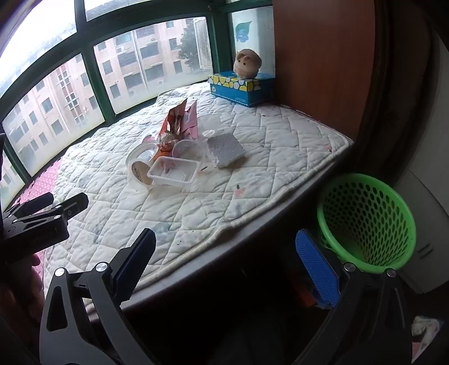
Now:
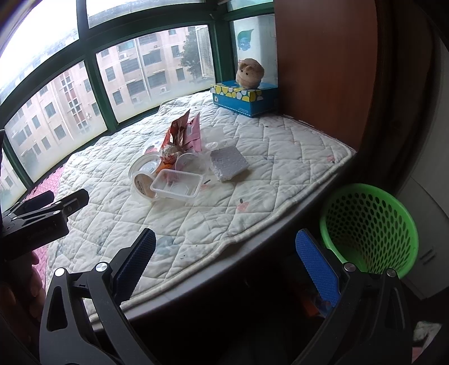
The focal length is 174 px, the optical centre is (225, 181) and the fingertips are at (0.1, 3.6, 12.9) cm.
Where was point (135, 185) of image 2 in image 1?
[132, 172]
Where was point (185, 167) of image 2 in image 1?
[182, 154]
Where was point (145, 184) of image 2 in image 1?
[142, 171]
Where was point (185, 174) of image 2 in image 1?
[182, 161]
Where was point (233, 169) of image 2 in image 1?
[230, 155]
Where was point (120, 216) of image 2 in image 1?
[117, 205]
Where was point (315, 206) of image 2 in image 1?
[312, 193]
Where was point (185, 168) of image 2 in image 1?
[182, 155]
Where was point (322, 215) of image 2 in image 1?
[319, 203]
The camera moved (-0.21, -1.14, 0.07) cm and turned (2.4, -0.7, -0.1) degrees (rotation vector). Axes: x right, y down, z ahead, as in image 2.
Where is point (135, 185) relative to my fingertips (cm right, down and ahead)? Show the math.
Match in image 1: (132, 172)
Lens distortion: too large to triangulate
Depth by eye ≈ 27.3 cm
Right of the camera ≈ -15.8 cm
Down from the camera ≈ 0.6 cm
From the fingertips = (right, down, depth) - fingertips = (-15.8, 0.6, 27.3) - (0.1, 3.6, 12.9) = (-15.9, -3.0, 14.4) cm
Would closing now pinch that exact spot? no
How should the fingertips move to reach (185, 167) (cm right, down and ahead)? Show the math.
Match in image 1: (182, 154)
Lens distortion: small
Corrected for the turn = (182, 154) rotated by (-2.4, 0.7, 0.1) degrees = (185, 161)
Parallax in y = 161 - 167 = -6 px, too small to triangulate
Depth by eye ≈ 35.4 cm
Right of the camera ≈ -8.4 cm
Down from the camera ≈ -3.0 cm
From the fingertips = (right, down, depth) - fingertips = (-8.4, -3.0, 35.4) - (0.1, 3.6, 12.9) = (-8.5, -6.6, 22.5) cm
Would closing now pinch that exact spot? no
